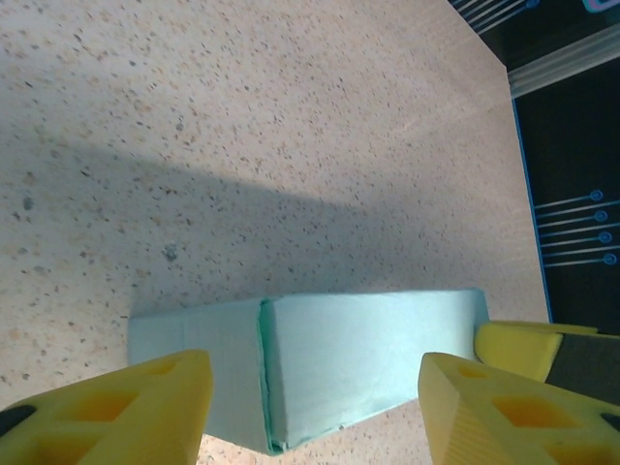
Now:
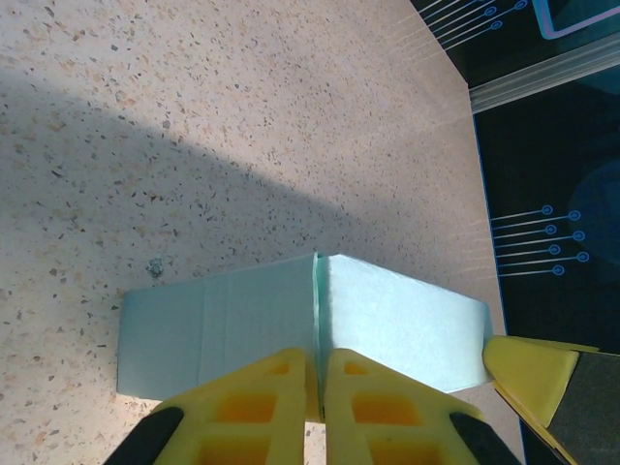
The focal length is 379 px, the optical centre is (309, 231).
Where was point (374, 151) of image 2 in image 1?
[392, 142]
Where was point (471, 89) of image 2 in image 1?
[510, 72]
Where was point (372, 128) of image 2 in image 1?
[390, 119]
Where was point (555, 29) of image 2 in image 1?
[600, 1]
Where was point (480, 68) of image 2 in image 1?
[519, 49]
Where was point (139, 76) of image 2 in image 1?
[154, 86]
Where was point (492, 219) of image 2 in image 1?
[535, 207]
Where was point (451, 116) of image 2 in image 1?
[485, 102]
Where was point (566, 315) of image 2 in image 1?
[619, 307]
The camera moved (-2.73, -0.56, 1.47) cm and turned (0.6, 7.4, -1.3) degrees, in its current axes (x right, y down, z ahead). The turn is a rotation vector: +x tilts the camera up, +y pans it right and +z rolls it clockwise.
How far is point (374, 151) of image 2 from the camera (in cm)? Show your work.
In image 1: (392, 142)
Lens distortion: small
With the camera's turn undone = (392, 142) rotated by (-0.6, -7.4, 1.3) degrees = (344, 149)
Disparity in x = 344 − 374 = -30 px
Pixels from centre = 344 − 309 = 35 px
Depth = (focal length × move right − pixels from centre × move ahead) ÷ disparity = (379 × (-2.73) − 35 × 1.47) ÷ (-30) = (-1034.67 − 51.45) ÷ (-30) = -1086.12 ÷ (-30) = 36.2 cm
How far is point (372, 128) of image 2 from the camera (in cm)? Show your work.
In image 1: (390, 119)
Lens distortion: small
With the camera's turn undone = (390, 119) rotated by (-0.6, -7.4, 1.3) degrees = (342, 127)
Disparity in x = 342 − 372 = -30 px
Pixels from centre = 342 − 309 = 33 px
Depth = (focal length × move right − pixels from centre × move ahead) ÷ disparity = (379 × (-2.73) − 33 × 1.47) ÷ (-30) = (-1034.67 − 48.51) ÷ (-30) = -1083.18 ÷ (-30) = 36.1 cm
